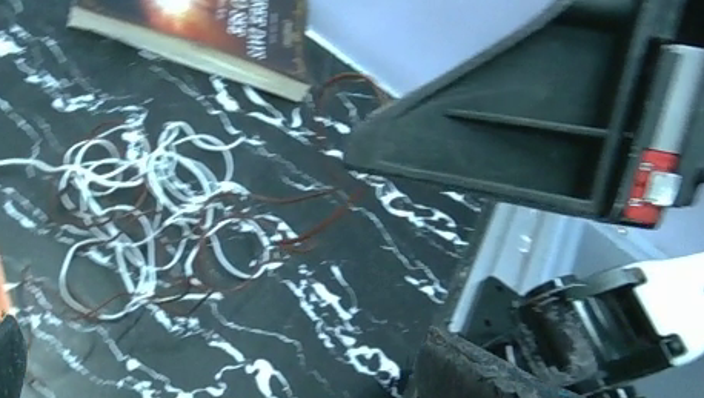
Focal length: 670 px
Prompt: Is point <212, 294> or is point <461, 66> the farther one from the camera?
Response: point <212, 294>

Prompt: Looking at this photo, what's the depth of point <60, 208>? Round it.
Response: 44 cm

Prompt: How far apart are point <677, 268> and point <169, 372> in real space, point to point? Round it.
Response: 32 cm

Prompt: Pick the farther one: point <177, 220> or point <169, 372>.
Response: point <177, 220>

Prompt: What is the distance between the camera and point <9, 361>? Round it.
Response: 13 cm

